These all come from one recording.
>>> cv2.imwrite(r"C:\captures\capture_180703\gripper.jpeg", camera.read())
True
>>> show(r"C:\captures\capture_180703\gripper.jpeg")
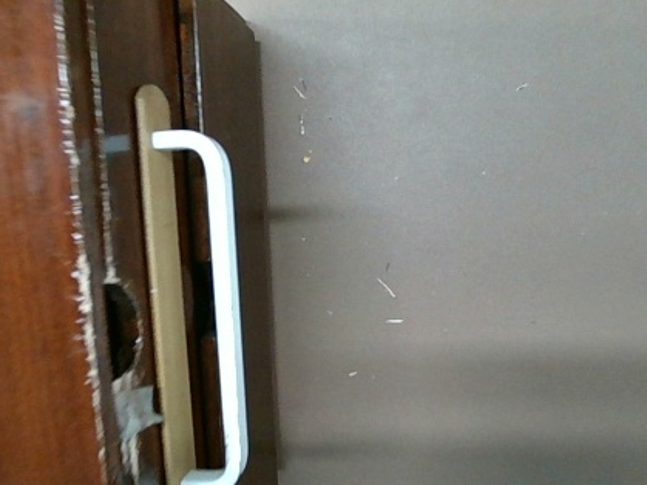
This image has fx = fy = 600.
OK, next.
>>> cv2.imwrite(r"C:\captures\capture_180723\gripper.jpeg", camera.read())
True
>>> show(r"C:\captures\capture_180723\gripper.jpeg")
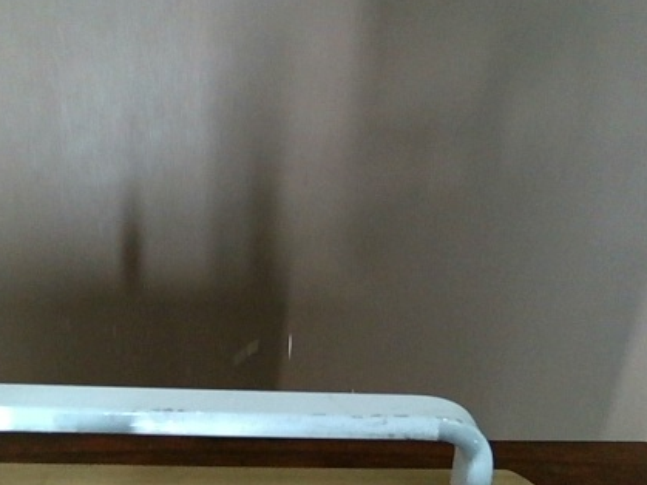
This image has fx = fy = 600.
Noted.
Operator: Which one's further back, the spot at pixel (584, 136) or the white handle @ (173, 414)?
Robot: the spot at pixel (584, 136)
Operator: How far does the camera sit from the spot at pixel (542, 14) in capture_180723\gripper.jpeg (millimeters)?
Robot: 272 mm
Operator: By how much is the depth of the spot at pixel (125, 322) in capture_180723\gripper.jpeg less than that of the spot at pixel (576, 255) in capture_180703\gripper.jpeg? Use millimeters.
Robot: 79 mm
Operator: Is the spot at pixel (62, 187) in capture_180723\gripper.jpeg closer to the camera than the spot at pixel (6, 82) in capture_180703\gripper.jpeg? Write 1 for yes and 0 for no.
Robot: 0
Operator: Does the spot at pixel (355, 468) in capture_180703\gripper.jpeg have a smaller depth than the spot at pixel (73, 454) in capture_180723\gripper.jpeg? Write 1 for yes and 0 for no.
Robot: 0
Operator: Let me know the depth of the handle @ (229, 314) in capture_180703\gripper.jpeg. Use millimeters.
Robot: 254 mm
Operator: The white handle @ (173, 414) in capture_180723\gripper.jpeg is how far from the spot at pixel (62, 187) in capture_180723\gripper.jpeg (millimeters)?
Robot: 162 mm
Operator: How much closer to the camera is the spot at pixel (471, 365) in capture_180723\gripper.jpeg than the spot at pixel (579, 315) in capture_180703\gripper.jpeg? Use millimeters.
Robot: 55 mm
